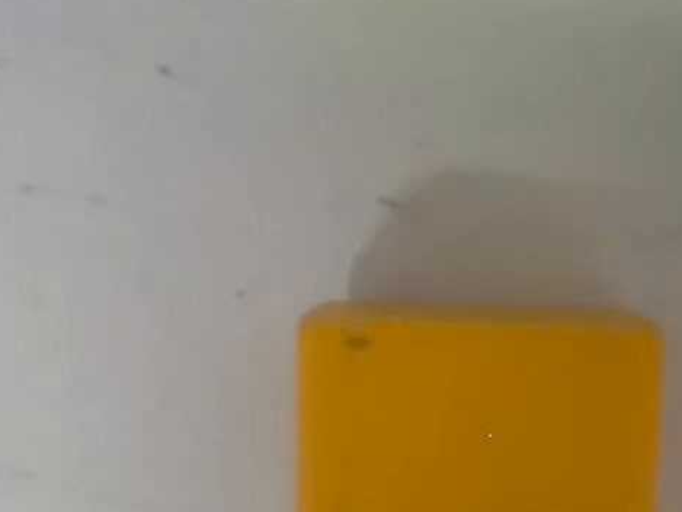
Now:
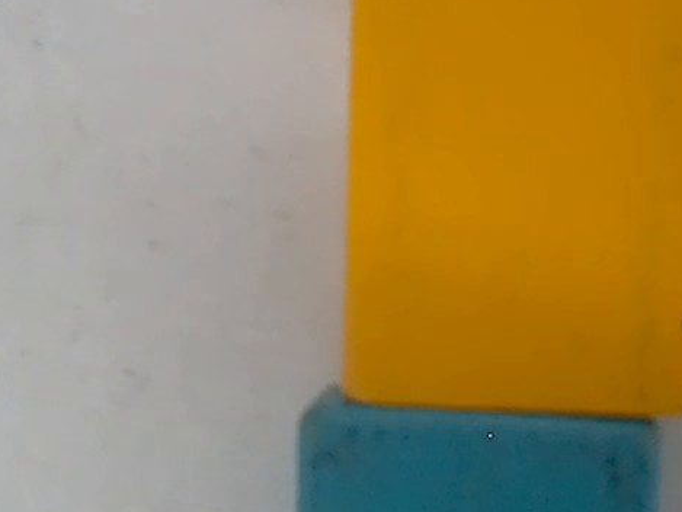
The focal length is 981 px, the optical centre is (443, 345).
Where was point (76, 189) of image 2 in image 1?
out of view
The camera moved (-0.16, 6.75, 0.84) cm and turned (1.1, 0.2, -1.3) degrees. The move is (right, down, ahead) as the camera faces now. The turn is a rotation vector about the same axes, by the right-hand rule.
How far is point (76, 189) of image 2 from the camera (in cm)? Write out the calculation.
Match in image 1: out of view, so can't triangulate
Estimated depth ≈ 9.0 cm
